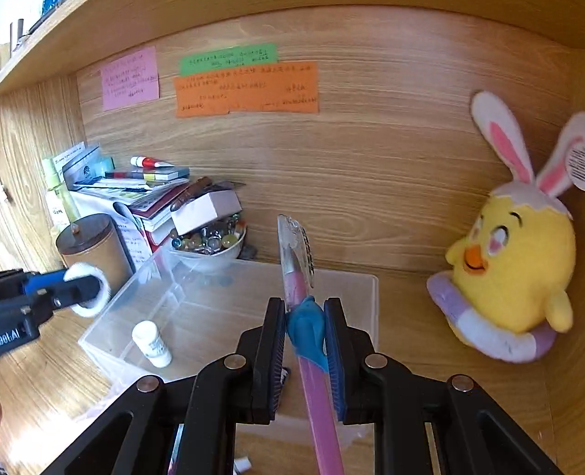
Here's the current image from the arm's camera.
* **est. distance the spot at x=527, y=141 to the spot at x=254, y=154 (mm):** 354
* **est. distance the spot at x=164, y=305 to the spot at x=312, y=98 (mm):** 313
* **est. distance the spot at x=279, y=33 to the spot at x=393, y=373 (mm):** 344
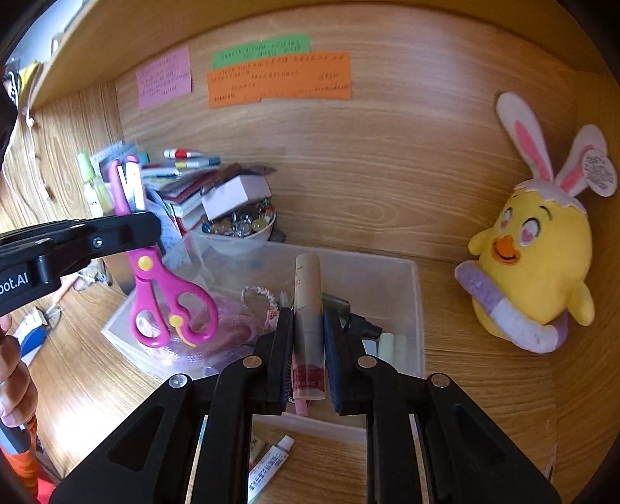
* **est. distance the spot at x=198, y=239 to the spot at x=380, y=198 (mm):** 237
* **est. distance the spot at x=453, y=155 to the spot at x=173, y=433 (mm):** 334
* **est. distance the spot at x=414, y=195 to the spot at x=445, y=285 (mm):** 128
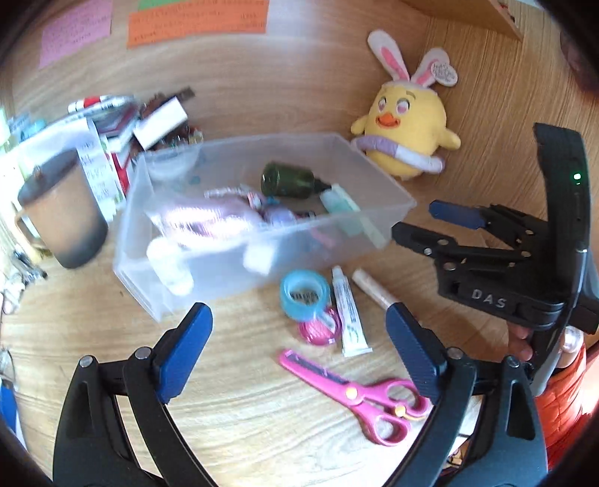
* **est. distance the spot at x=172, y=373 to the spot at x=371, y=186 (mm):** 257
* **est. distance the spot at x=334, y=139 to the spot at x=459, y=299 (mm):** 259
* **est. distance the spot at x=232, y=253 to the spot at x=406, y=349 (mm):** 117
